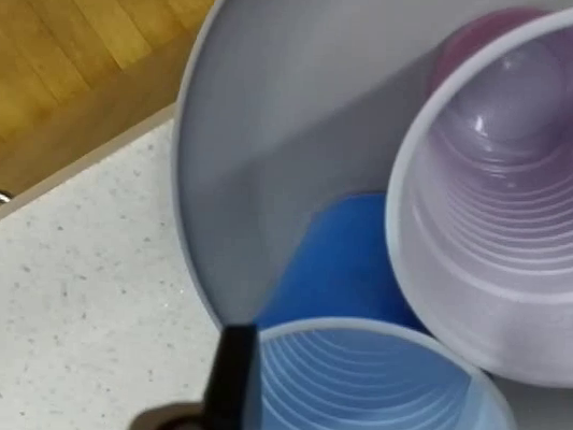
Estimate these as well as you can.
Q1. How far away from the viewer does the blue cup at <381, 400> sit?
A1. 27.6 centimetres

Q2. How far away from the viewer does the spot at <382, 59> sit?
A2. 28.4 centimetres

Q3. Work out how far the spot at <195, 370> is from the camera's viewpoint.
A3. 35.5 centimetres

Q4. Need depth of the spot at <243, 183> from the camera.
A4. 30.6 centimetres

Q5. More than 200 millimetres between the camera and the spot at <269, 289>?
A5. yes

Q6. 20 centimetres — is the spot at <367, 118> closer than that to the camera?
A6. no

